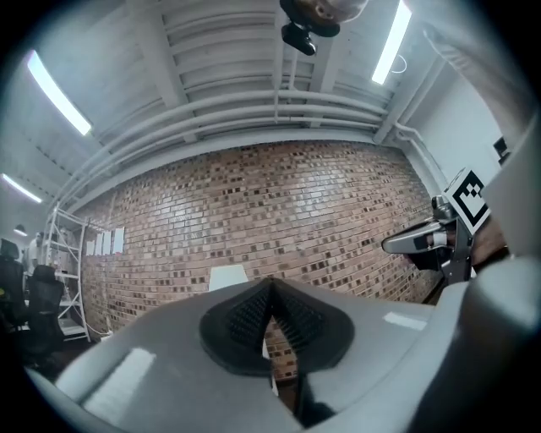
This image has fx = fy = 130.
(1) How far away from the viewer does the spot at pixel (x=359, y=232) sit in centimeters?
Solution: 101.7 cm
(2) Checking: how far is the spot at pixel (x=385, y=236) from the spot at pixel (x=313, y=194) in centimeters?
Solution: 86.0 cm
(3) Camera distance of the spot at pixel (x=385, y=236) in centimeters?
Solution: 100.7 cm
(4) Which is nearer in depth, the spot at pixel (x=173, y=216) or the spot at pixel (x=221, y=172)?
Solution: The spot at pixel (x=173, y=216)
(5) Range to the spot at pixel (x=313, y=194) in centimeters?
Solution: 113.6 cm
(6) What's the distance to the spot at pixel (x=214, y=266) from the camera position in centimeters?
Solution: 88.8 cm
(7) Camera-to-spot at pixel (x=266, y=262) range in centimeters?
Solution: 91.5 cm
